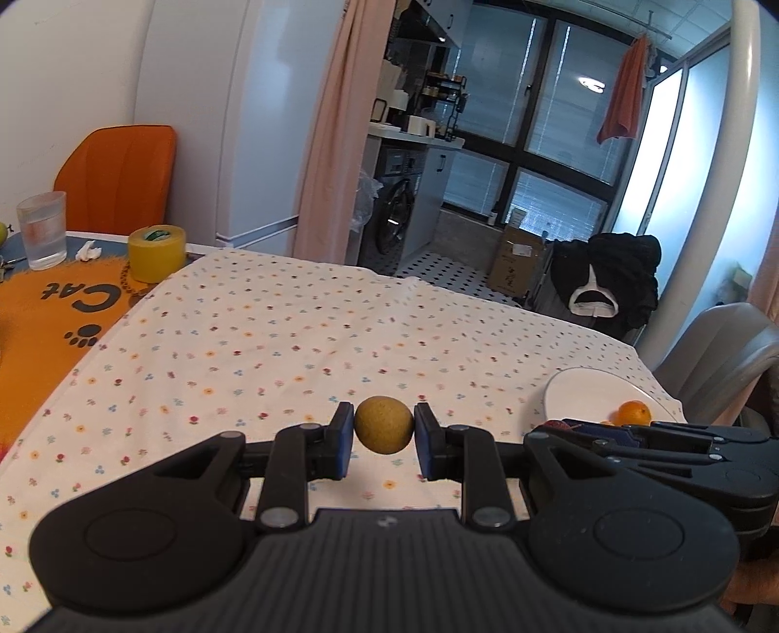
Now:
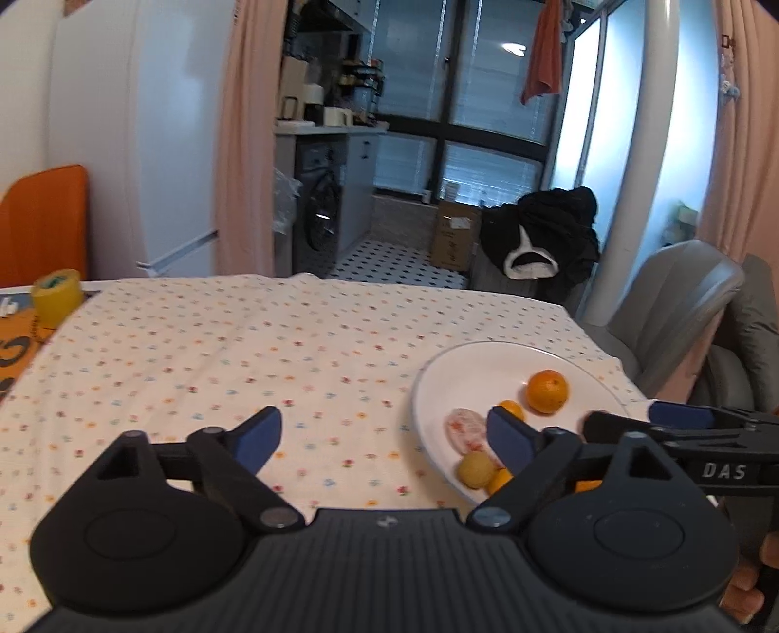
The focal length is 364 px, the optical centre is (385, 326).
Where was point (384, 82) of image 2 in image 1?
[466, 99]
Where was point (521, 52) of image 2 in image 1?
[599, 89]
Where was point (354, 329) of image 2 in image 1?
[470, 338]
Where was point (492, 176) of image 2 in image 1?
[559, 209]
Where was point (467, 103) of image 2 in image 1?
[544, 133]
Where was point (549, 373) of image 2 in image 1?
[638, 403]
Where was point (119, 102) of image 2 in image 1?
[223, 72]
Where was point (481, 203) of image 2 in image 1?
[543, 234]
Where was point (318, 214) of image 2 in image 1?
[388, 219]
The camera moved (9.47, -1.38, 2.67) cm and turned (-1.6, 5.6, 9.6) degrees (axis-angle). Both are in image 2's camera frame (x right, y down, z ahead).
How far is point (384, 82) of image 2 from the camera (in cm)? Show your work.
Same point in image 1: (466, 99)
Lens distortion: too large to triangulate
Estimated depth ≈ 234.5 cm
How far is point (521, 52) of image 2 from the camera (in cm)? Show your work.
Same point in image 1: (599, 89)
Lens distortion: too large to triangulate
Estimated depth ≈ 193.9 cm
